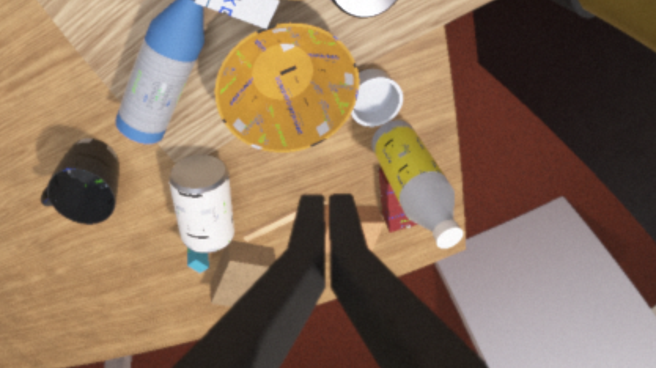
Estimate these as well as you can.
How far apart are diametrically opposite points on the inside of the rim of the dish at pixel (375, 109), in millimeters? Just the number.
59
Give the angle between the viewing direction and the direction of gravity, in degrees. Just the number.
42
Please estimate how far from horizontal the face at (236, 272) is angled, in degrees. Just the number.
1
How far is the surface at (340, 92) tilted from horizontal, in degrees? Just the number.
53
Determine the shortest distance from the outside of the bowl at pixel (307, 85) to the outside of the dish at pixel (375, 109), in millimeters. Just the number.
21
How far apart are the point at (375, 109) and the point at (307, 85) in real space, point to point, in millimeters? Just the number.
98
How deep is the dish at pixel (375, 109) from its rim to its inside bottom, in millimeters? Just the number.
26
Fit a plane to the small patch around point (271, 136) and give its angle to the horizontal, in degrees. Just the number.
53
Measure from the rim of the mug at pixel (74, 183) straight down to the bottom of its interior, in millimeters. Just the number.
66
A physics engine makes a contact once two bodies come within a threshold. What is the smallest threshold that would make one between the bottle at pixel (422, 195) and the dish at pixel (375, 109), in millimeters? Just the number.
23
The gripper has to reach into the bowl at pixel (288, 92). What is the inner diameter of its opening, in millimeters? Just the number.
147
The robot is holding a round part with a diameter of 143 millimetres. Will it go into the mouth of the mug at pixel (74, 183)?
No
